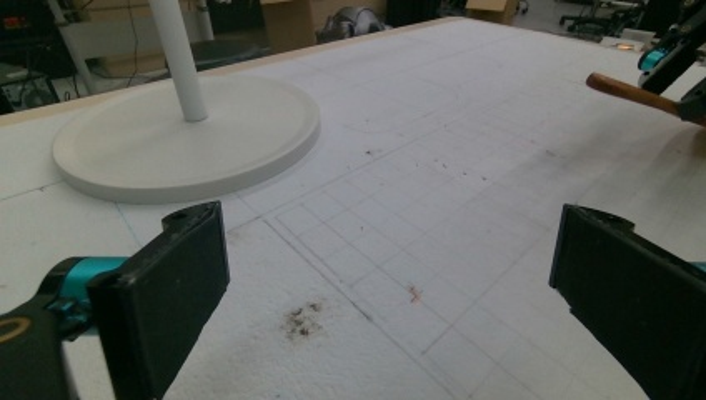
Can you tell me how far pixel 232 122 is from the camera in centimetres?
30.9

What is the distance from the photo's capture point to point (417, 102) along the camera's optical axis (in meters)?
0.374

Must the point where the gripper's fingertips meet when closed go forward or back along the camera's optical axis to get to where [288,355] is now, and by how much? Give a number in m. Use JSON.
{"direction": "forward", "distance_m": 0.041}

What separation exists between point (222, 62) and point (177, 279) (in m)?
1.204

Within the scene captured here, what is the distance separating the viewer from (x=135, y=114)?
1.053 feet

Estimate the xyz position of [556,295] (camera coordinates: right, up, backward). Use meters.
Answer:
(0.103, -0.048, -0.181)

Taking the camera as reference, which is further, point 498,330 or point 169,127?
point 169,127

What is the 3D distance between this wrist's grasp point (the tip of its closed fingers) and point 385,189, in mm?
140

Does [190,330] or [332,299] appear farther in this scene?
[332,299]

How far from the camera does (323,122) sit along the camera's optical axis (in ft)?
1.103

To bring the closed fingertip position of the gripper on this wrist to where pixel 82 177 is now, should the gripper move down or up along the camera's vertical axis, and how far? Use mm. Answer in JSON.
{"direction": "up", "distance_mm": 22}

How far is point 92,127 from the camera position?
29.8 cm

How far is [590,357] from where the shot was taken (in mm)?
155

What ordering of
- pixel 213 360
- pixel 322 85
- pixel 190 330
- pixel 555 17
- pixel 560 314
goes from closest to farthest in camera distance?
pixel 190 330, pixel 213 360, pixel 560 314, pixel 322 85, pixel 555 17

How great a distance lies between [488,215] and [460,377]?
11.2cm

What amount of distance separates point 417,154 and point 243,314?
0.183 m

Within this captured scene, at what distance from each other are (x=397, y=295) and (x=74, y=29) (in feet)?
6.433

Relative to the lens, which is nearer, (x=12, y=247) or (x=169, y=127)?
(x=12, y=247)

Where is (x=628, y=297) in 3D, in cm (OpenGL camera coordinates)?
(4.9, -1.7, -6.4)

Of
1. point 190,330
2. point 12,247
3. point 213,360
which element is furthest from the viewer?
point 12,247

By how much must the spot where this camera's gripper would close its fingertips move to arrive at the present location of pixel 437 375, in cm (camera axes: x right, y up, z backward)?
(2.5, -6.5, -3.5)

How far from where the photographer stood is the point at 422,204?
0.784 feet

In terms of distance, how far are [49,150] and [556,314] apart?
0.376 metres

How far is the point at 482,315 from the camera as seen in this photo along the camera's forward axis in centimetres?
17.1

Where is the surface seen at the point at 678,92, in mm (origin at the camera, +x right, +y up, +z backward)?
(371, 123, -409)

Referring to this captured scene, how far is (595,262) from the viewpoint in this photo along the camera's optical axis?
71mm

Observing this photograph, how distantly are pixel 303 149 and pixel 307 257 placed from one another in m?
0.112
